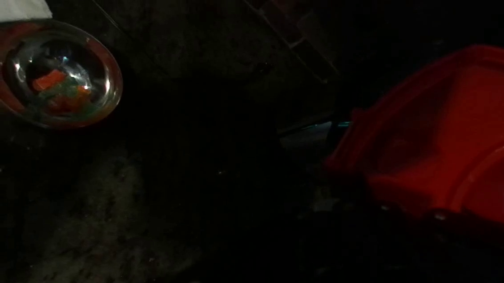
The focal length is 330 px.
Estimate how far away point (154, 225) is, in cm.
43.9
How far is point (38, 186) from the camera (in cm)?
36.7
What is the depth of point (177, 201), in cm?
46.7
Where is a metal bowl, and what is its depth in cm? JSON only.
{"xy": [44, 45], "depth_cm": 35.1}
